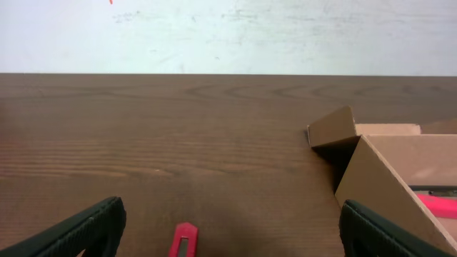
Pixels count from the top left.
**what's the side-to-side gap from the fingers to the box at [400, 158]
Reply in plain English.**
To line the gripper up with the box, it needs to move 19.8 centimetres right.

**Can you tell how far the box is from the camera? Reply in plain English.**
The box has a depth from the camera of 26.7 centimetres.

